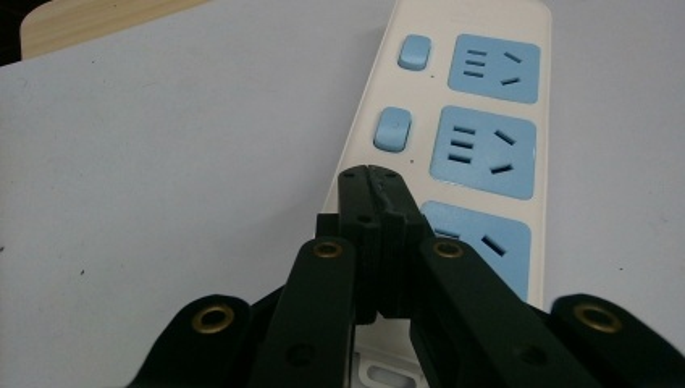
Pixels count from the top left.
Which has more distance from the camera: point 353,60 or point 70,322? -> Point 353,60.
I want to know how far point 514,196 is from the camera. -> 115 millimeters.
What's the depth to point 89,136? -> 176 millimeters.
